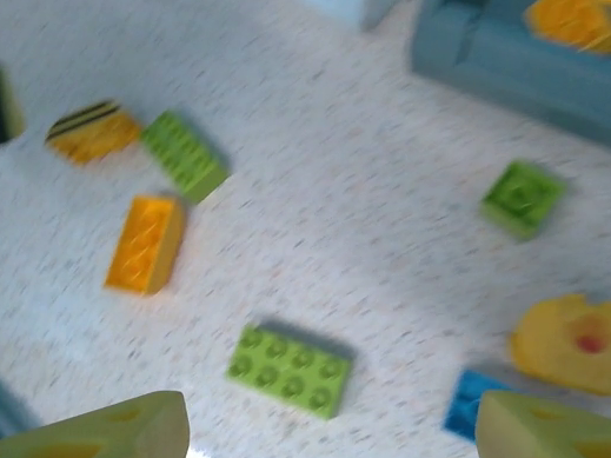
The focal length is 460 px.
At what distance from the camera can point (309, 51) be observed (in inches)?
13.26

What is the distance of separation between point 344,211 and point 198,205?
10.2cm

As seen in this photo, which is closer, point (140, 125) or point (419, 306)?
point (419, 306)

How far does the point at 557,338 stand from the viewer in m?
0.207

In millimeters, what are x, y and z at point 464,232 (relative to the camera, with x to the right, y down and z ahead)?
(93, 2, 266)

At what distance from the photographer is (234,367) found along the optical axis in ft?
0.837

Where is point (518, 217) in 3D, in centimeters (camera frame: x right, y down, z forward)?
(11.4, -0.6, 24.2)

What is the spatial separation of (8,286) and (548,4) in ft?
1.331

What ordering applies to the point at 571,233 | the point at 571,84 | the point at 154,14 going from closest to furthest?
the point at 571,84 < the point at 571,233 < the point at 154,14

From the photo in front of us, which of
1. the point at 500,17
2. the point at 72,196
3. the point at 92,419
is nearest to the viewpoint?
the point at 92,419

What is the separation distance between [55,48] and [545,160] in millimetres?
401

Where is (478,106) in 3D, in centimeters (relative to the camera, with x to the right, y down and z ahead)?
(10.9, -7.7, 28.8)

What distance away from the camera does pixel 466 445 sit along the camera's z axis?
0.230m

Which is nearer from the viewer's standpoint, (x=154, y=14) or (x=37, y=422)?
(x=37, y=422)

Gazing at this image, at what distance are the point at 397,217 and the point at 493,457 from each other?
204 mm

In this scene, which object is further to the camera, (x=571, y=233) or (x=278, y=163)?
(x=278, y=163)

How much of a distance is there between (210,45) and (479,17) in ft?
0.685

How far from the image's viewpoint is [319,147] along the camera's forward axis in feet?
1.014

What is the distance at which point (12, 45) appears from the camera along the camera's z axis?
0.425m

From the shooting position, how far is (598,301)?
23.5cm

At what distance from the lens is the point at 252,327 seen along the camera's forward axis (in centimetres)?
26.2

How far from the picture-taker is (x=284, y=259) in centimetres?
29.0

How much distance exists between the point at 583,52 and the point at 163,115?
0.841 ft
